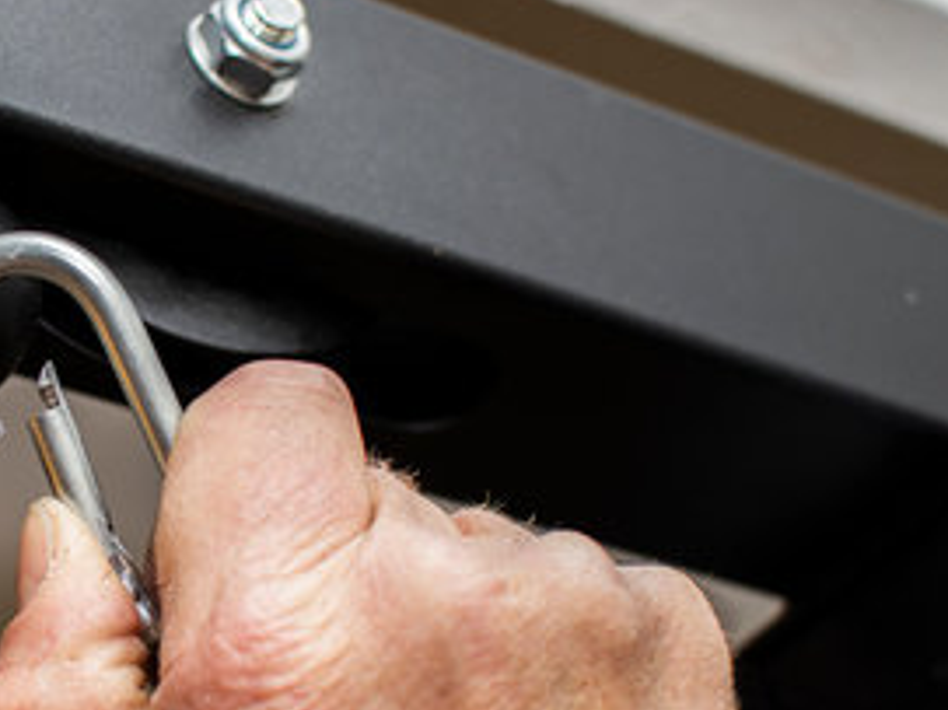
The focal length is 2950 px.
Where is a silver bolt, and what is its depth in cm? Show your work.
Position in the image: (253, 43)
Edges: (201, 75), (302, 12)
Span in pixels = √((302 - 201)² + (75 - 12)²) = 119 px
Actual span ≈ 2.0 cm
Distance = focal length · actual span / span in pixels = 2950 · 2.0 / 119 = 49.6 cm
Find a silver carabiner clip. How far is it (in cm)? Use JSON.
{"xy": [54, 403], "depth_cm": 47.2}
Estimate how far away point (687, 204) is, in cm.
53.6
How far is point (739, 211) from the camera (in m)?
0.541
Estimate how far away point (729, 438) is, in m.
0.555
